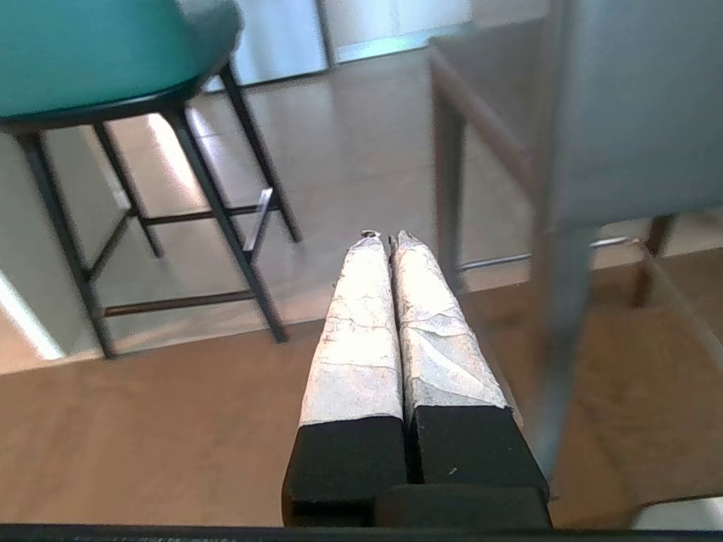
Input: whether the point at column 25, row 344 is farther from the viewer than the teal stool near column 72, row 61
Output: yes
